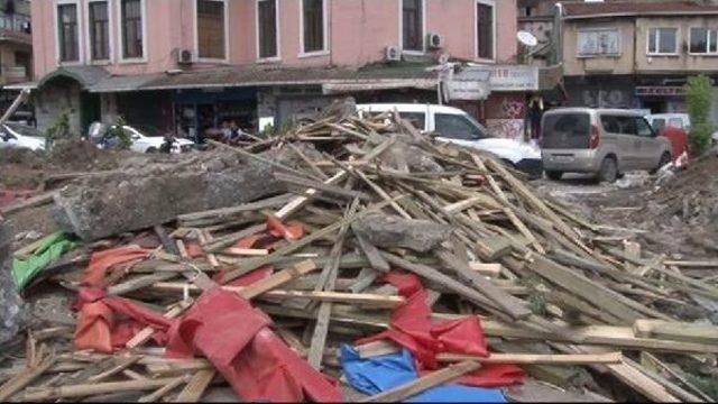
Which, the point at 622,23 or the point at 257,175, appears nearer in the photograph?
the point at 257,175

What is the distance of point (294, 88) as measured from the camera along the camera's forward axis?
2916 cm

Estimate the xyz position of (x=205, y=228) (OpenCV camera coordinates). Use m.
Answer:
(-1.26, 0.22, 7.37)

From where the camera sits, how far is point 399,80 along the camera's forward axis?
85.4ft

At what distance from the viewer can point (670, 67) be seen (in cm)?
4312

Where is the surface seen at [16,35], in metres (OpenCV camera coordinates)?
(-19.52, -9.49, 50.94)

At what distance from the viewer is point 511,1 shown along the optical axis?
3281 cm

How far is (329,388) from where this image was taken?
4.96m

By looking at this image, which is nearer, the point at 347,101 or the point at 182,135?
the point at 347,101

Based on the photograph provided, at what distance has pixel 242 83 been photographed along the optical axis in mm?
29000

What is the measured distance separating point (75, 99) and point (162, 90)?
13.3 feet

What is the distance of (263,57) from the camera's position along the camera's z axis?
32281 millimetres

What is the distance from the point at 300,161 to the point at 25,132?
1921 cm

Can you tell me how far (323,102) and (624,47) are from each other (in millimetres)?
20413

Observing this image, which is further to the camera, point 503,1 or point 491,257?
point 503,1

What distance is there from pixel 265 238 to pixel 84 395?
2.30m

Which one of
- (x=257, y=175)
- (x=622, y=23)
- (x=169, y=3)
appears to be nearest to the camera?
(x=257, y=175)

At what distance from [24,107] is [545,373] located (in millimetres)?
36142

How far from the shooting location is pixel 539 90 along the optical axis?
27422 mm

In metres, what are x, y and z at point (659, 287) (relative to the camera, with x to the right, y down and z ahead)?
(2.44, 0.70, 7.26)

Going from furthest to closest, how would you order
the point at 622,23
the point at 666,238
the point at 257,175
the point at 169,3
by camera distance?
the point at 622,23 → the point at 169,3 → the point at 666,238 → the point at 257,175

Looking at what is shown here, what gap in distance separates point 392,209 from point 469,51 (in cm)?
2416

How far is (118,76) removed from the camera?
32.4 metres
